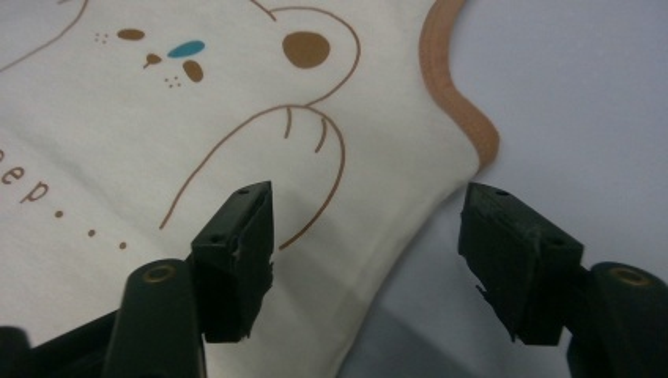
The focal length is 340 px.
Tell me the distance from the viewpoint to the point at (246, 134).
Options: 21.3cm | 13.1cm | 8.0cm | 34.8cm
13.1cm
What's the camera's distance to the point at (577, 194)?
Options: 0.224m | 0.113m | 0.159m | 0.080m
0.113m
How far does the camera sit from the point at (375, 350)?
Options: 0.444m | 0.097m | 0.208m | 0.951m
0.097m
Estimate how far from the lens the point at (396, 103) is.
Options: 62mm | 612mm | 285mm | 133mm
133mm
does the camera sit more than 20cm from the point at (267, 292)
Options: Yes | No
No
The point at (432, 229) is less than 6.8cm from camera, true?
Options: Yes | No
No
